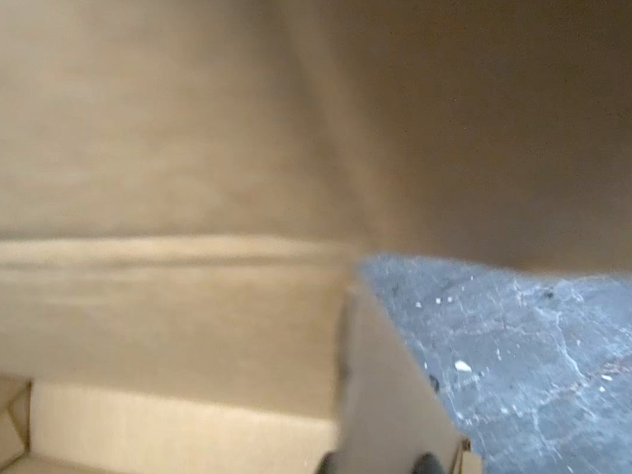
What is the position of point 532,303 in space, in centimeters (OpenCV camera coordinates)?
(13.7, 3.9, 23.1)

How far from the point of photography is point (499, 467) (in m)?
0.181

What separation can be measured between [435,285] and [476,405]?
0.081 metres

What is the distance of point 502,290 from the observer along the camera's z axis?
24.3 centimetres

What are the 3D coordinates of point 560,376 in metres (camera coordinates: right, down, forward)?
(0.134, 0.072, 0.197)

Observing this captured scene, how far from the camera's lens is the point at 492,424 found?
19.4cm

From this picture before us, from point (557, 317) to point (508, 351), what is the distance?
3.7 centimetres

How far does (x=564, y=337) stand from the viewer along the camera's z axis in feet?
0.689

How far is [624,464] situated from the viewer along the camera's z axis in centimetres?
16.2

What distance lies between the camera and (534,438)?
0.601 ft

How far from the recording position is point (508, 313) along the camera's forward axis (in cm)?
23.2

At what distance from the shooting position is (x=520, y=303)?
0.766 ft

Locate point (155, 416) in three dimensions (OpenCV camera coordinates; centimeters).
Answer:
(-7.9, 8.6, 21.7)

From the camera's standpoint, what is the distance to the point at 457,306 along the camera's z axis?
248 mm
